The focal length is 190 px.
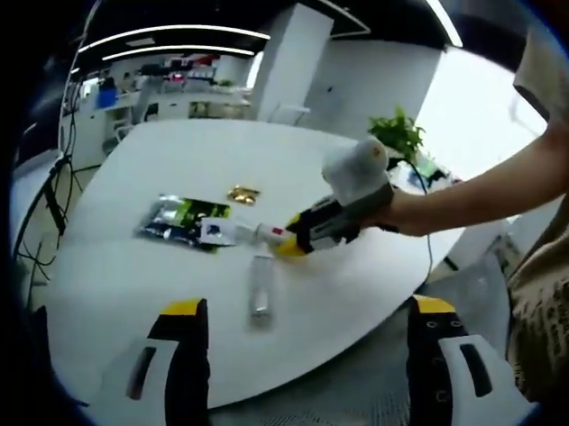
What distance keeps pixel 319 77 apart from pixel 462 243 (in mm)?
3571

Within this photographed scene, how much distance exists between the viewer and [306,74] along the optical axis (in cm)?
236.0

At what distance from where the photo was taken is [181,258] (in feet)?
0.794

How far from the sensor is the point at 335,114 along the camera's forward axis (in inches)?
113.18

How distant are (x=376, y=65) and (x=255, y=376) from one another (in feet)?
11.103

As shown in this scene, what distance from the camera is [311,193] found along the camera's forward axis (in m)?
0.490

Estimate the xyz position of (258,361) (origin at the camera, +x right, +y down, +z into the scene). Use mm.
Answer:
(-33, 159, 159)

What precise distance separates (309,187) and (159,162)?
1.439 feet

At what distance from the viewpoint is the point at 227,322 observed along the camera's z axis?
0.189 m

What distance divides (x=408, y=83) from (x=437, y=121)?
69.3cm

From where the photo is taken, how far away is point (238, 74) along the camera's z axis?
4.330m

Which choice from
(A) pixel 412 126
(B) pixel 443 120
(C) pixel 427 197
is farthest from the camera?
(B) pixel 443 120

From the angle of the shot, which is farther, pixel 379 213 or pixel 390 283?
pixel 390 283

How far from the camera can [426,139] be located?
178.0cm

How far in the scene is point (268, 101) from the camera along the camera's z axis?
2446mm

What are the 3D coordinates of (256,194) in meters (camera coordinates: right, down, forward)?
(-0.062, -0.040, 0.420)

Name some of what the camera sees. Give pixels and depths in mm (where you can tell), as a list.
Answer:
- clear bottle [261,291]
- potted plant [400,132]: 858 mm

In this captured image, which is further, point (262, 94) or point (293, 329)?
point (262, 94)
